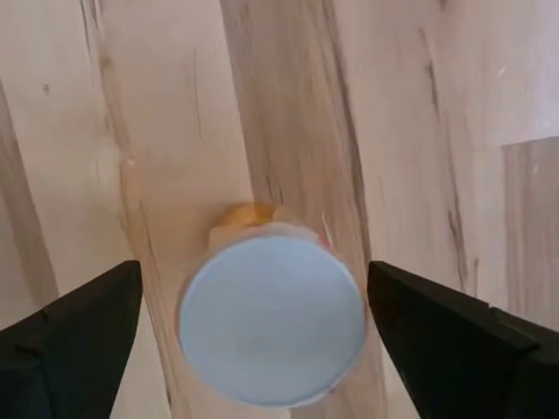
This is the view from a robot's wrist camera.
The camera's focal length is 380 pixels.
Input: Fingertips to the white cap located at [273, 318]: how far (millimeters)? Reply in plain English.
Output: The white cap located at [273, 318] is located 19 millimeters from the end effector's fingertips.
